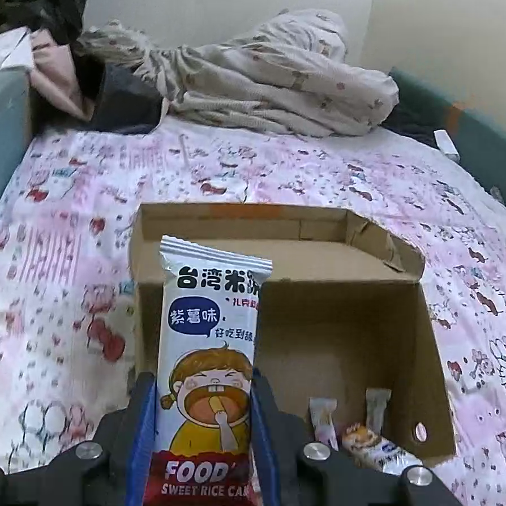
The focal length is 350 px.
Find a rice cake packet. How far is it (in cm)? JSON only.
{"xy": [200, 471], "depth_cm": 10.2}
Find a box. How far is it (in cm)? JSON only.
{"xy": [344, 325], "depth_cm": 38.8}
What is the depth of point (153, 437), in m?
0.103
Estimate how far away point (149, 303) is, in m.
0.290
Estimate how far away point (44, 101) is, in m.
0.797
